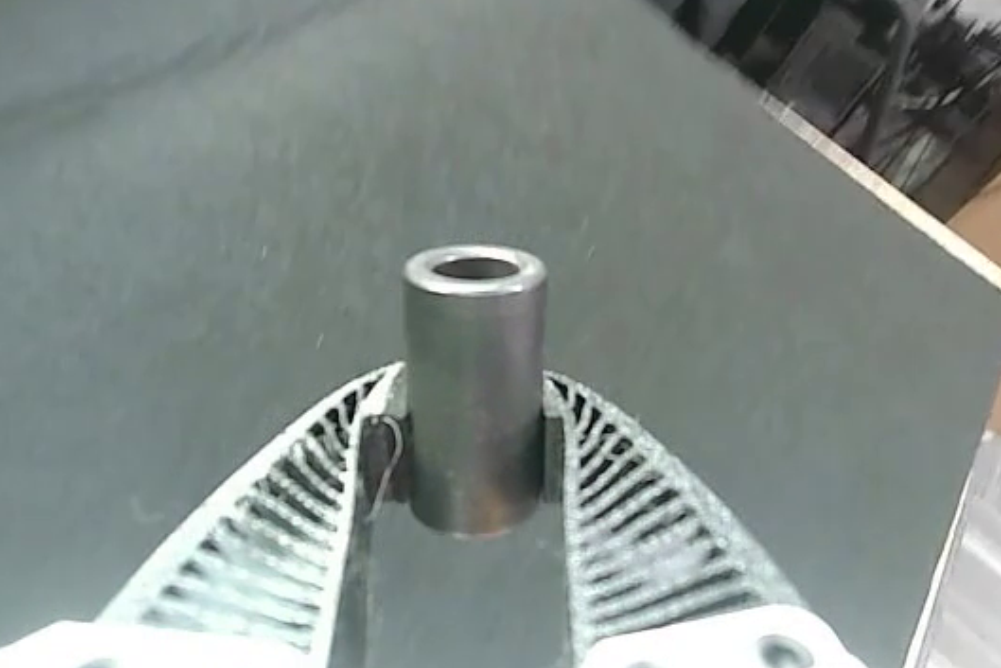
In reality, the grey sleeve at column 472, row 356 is 2 cm wide.
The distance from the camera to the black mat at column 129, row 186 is 27 cm.
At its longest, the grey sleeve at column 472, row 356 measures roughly 4 cm.
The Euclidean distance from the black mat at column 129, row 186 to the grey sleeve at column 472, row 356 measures 19 cm.
